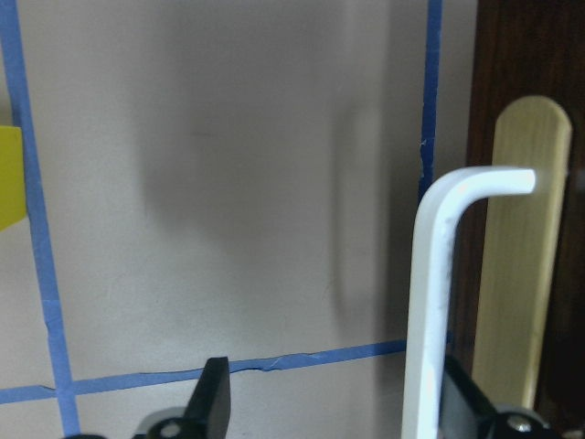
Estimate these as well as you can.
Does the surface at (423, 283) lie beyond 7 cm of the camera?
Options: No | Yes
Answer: Yes
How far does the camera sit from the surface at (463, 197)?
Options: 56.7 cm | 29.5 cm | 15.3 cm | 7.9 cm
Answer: 15.3 cm
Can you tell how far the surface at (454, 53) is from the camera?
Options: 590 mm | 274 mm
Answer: 274 mm
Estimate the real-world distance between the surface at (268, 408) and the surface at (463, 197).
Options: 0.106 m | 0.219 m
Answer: 0.219 m
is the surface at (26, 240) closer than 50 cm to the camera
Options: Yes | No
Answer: Yes
